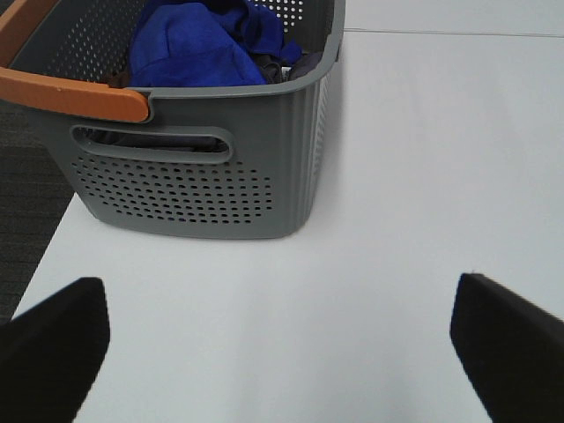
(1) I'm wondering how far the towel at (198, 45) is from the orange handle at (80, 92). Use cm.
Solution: around 24.9 centimeters
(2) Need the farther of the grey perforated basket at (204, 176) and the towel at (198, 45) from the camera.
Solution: the towel
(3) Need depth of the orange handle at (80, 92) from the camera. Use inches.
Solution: around 11.2 inches
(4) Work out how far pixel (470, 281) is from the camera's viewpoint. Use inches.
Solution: around 4.4 inches
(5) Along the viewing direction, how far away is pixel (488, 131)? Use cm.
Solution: around 52.6 centimeters
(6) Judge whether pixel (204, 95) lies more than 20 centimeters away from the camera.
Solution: yes
